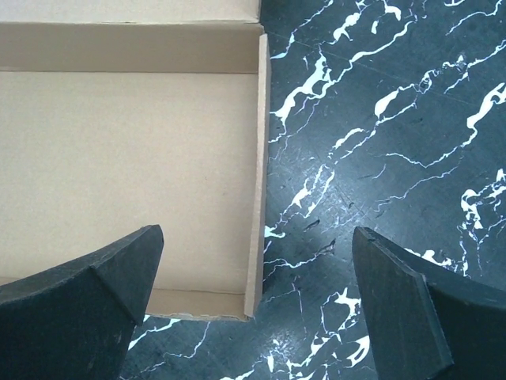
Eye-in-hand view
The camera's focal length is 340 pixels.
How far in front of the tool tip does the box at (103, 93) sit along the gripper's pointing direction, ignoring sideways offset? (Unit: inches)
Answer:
6.7 inches
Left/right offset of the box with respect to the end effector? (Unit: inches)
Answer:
left: 5.3 inches
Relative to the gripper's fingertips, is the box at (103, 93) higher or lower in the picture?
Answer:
higher
